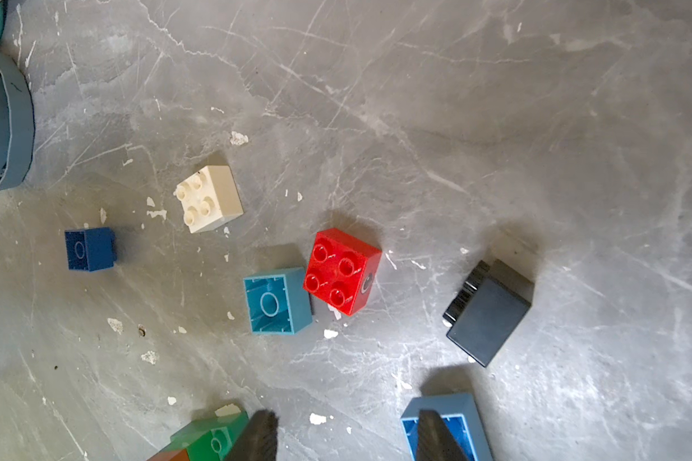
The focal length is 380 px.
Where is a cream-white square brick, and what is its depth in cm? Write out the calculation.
Location: (208, 196)
Endpoints: (183, 207), (236, 188)
Apparent span = √((236 − 183)² + (207 − 188)²) = 56 px
True span ≈ 3.6 cm
Distance = focal length × true span ÷ apparent span = 380 × 3.6 ÷ 56 = 24.4 cm
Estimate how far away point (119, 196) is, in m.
0.315
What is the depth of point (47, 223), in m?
0.374
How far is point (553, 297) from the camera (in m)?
0.169
